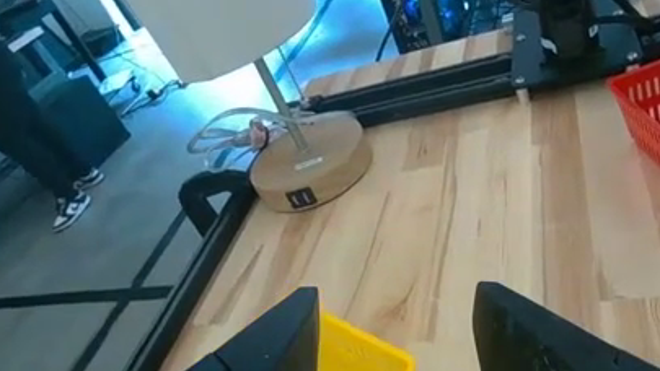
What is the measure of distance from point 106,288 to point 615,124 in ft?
7.516

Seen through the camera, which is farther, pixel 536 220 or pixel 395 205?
pixel 395 205

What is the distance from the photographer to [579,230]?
393 millimetres

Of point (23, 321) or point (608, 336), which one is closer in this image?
point (608, 336)

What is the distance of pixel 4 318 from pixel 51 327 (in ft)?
1.412

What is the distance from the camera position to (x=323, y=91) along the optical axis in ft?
2.589

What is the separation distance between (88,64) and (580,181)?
14.308 ft

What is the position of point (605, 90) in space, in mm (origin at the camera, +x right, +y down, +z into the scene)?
(277, -96, 521)

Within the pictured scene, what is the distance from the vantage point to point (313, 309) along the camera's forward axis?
0.092m

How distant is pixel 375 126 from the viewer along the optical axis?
0.656m

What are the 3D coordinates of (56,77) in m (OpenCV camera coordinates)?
(-1.871, -0.738, 3.731)

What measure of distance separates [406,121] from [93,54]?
14.398ft

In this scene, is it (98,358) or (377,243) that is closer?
(377,243)

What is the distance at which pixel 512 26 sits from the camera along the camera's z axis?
672 mm

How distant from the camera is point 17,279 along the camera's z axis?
2800 mm

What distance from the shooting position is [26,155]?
3.110 m

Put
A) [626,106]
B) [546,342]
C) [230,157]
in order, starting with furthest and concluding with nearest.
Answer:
[230,157]
[626,106]
[546,342]

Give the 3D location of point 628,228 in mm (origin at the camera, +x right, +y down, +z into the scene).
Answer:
(219, 32, 374)

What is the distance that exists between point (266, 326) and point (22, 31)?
14.084 ft

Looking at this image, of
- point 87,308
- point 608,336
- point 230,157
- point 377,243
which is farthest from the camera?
point 87,308

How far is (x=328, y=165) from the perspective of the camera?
0.563 metres

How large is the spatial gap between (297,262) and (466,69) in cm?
31.5

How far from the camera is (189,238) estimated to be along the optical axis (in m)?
2.371
